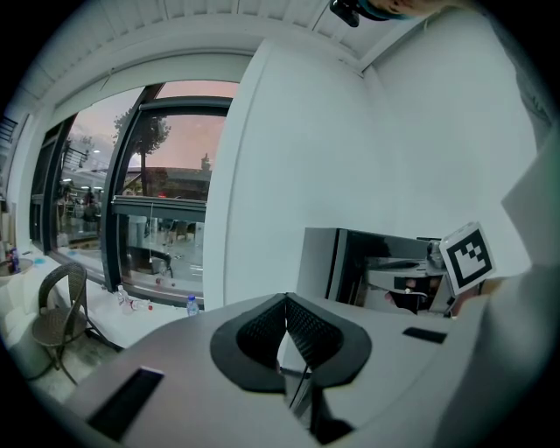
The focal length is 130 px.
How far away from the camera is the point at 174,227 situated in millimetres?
717

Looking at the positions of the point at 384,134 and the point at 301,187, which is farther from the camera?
the point at 384,134

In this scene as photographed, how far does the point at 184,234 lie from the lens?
0.74 m

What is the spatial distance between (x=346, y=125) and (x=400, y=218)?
660 mm

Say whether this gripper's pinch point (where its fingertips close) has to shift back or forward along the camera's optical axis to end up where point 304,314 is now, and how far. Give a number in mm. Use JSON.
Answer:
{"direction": "back", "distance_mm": 27}

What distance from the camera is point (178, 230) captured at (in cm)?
72.6

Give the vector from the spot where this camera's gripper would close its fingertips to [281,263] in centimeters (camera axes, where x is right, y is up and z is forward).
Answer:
(-0.7, -12.4, 48.5)

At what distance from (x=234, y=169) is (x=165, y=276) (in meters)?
0.88

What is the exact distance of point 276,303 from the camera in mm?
95

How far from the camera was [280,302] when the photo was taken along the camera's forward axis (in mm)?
98

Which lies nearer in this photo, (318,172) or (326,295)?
(326,295)

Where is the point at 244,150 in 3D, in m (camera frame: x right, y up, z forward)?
(-0.165, 0.338, 0.540)

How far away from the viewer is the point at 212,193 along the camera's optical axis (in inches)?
19.78

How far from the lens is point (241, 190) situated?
54.6 cm

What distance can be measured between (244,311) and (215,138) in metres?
1.02

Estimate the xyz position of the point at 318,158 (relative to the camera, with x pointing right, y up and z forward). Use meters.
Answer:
(0.192, 0.340, 0.618)

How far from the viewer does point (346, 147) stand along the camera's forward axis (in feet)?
2.15

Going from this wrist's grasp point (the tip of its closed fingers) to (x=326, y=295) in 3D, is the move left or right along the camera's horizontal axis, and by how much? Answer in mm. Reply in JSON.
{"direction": "right", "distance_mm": 88}

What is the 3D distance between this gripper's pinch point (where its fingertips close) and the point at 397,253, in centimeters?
26.3

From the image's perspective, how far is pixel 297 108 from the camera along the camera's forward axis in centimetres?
58.1

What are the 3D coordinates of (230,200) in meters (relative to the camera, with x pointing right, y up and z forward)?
(-0.215, 0.105, 0.536)

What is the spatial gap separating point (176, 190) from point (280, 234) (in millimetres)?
724

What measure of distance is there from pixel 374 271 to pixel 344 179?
23.50 inches

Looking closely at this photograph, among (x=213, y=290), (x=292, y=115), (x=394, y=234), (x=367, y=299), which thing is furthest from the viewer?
(x=394, y=234)

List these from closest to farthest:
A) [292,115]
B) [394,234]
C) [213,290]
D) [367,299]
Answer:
[367,299] → [213,290] → [292,115] → [394,234]

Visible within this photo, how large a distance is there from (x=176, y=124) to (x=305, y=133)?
90.5 cm

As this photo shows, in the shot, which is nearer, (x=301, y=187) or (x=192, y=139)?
(x=301, y=187)
